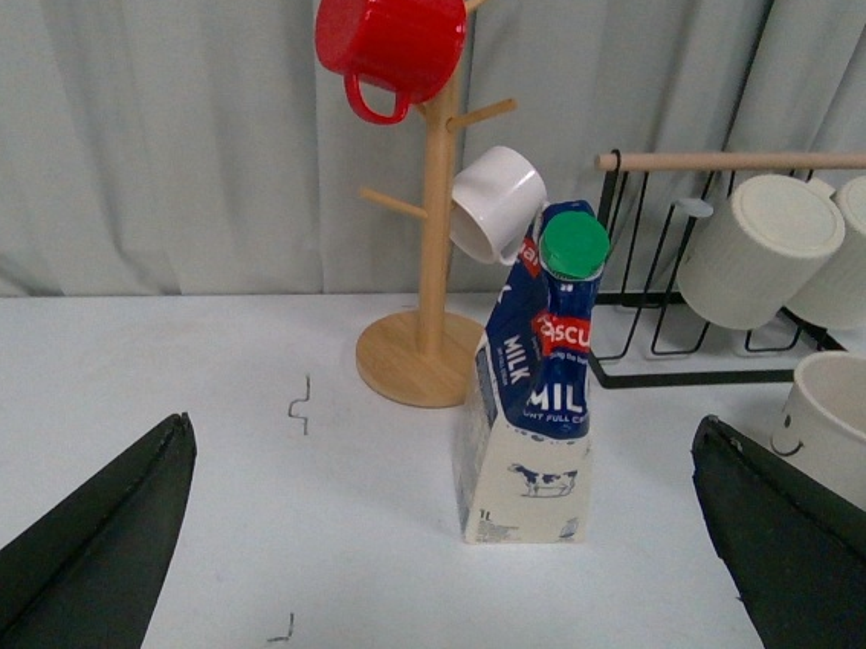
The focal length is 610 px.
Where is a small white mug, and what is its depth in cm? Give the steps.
Pixel: (779, 228)
Endpoints: (699, 313), (821, 182)
Apparent size = √((821 − 699)² + (313 − 182)²) = 179 px
True size ≈ 12.5 cm
Depth = focal length × true size ÷ apparent size = 610 × 12.5 ÷ 179 = 42.6 cm
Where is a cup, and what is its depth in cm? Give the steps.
Pixel: (388, 26)
Endpoints: (316, 23), (454, 68)
Apparent size = √((454 − 316)² + (68 − 23)²) = 145 px
True size ≈ 8.7 cm
Depth = focal length × true size ÷ apparent size = 610 × 8.7 ÷ 145 = 36.6 cm
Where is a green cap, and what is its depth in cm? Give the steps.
Pixel: (576, 240)
Endpoints: (541, 245), (608, 245)
Apparent size = 608 − 541 = 67 px
True size ≈ 2.9 cm
Depth = focal length × true size ÷ apparent size = 610 × 2.9 ÷ 67 = 26.4 cm
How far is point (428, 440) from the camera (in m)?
0.446
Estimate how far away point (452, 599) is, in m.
0.340
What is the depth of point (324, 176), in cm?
51.6
